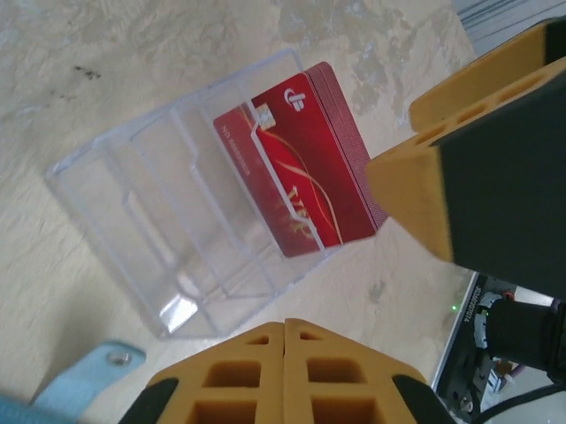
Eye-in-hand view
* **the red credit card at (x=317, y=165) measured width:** 64mm
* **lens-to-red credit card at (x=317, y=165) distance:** 167mm
